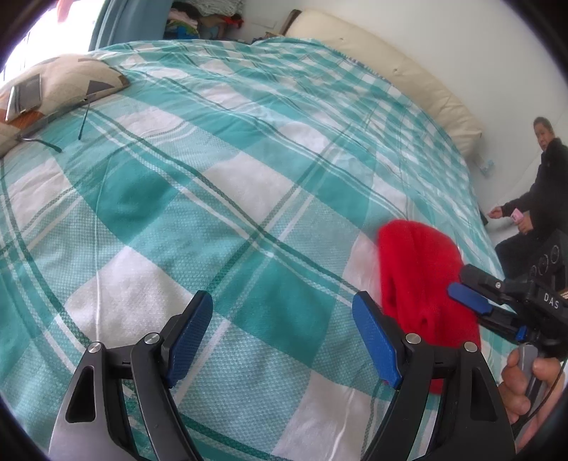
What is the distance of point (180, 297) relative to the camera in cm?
12.9

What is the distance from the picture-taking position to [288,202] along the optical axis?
0.731 ft

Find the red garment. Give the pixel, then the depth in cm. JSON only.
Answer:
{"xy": [419, 277], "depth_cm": 20.5}

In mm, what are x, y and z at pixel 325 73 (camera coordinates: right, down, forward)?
(236, -881, 937)

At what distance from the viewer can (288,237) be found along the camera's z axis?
20.0 cm

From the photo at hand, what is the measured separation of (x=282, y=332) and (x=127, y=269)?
11.7 centimetres

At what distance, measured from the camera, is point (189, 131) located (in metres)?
0.23

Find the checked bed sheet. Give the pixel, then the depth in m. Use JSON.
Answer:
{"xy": [220, 199], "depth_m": 0.190}

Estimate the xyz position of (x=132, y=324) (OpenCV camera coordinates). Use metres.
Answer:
(-0.091, 0.054, 0.104)

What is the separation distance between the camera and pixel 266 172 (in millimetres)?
234

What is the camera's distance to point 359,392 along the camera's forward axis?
13.2cm

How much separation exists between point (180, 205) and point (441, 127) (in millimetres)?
1581

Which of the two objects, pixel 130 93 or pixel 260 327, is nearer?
pixel 260 327

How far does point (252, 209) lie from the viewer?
20.0 centimetres

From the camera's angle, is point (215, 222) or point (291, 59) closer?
point (215, 222)

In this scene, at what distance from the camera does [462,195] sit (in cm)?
78.2

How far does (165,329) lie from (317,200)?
204 millimetres

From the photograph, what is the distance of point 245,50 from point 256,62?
333mm

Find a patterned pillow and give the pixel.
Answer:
[60, 85]

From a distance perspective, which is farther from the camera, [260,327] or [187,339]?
[260,327]
